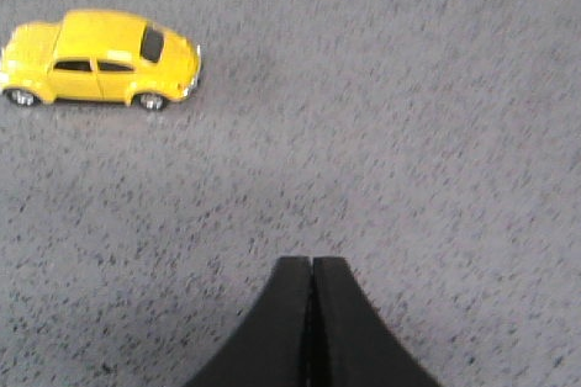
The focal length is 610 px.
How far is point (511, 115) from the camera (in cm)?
34.7
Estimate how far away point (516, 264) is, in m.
0.295
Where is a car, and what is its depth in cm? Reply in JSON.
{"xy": [96, 54], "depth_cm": 31.6}
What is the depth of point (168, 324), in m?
0.271
